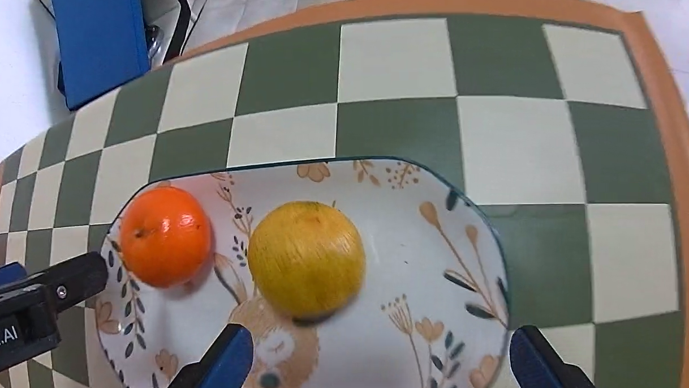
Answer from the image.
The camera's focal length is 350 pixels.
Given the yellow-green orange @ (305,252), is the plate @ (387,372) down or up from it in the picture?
down
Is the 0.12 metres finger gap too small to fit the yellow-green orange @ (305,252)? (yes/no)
no
